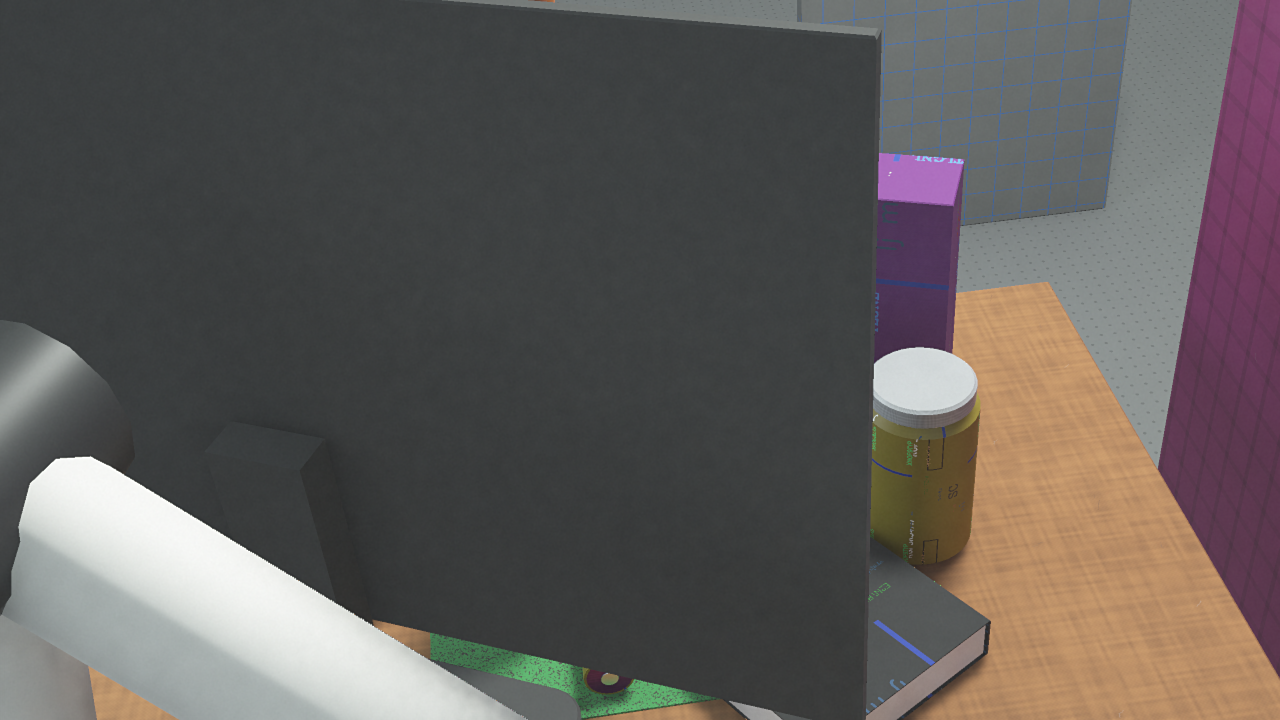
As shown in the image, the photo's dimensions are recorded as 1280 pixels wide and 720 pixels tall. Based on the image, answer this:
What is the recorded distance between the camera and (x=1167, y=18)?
3.124 metres

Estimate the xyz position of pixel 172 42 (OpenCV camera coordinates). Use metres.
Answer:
(-0.198, -0.134, 0.640)

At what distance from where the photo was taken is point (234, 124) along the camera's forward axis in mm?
655

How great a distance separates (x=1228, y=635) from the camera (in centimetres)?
97.7

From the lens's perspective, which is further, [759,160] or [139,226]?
[139,226]

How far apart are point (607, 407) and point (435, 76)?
16.9cm

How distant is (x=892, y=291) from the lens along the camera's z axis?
3.440 ft

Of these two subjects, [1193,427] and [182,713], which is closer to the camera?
[182,713]

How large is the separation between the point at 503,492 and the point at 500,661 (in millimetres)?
298

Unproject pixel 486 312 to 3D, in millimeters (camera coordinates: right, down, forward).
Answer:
(-68, -21, 671)

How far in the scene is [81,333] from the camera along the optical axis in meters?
0.777

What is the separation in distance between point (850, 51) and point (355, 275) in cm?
26.2

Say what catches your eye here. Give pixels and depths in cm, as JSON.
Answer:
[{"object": "jar", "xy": [923, 454], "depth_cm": 97.9}]

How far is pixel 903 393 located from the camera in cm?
97.9

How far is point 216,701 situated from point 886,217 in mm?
612

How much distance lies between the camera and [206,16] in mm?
625

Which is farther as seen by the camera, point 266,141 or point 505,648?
point 505,648

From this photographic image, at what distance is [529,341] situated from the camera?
67.2 cm
